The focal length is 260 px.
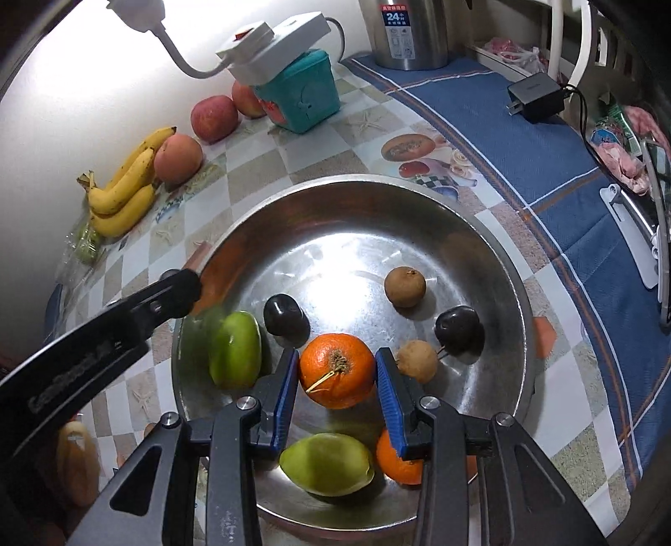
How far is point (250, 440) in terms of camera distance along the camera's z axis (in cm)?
6.3

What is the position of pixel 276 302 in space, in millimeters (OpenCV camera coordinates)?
(-38, 9, 165)

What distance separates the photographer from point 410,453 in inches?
2.42

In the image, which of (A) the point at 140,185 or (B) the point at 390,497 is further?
(A) the point at 140,185

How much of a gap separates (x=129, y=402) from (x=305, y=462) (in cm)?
23.6

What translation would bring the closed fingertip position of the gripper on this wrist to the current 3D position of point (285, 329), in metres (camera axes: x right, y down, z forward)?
(-0.033, -0.010, 0.036)

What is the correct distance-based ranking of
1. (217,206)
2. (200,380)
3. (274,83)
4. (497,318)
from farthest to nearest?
(217,206)
(274,83)
(200,380)
(497,318)

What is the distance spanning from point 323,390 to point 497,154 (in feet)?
0.812

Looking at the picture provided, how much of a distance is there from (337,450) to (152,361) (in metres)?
0.209

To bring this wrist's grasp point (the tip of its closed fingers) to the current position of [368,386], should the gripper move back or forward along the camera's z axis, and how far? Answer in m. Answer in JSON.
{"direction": "back", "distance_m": 0.020}

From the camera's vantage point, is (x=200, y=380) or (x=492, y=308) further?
(x=200, y=380)

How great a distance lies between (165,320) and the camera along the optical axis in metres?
0.107

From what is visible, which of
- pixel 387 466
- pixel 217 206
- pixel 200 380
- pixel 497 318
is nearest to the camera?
pixel 387 466

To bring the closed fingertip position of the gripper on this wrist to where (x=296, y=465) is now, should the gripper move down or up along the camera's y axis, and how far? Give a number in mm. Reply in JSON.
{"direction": "down", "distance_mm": 61}

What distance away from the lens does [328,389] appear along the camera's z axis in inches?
4.05

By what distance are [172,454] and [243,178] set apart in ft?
0.884

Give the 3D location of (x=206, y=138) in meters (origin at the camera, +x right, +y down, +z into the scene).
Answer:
(-0.189, -0.221, 0.298)

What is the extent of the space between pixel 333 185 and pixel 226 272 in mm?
105

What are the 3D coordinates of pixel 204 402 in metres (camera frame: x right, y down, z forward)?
(-0.095, 0.084, 0.159)

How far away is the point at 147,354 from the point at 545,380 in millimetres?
349

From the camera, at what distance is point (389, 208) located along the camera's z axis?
0.558 feet

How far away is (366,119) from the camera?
0.240 m

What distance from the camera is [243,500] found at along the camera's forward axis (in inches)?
1.54

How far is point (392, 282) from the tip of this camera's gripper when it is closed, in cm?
5.7

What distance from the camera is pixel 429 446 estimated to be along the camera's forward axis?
6.0cm

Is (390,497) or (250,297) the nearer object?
(390,497)

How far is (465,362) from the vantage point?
140 millimetres
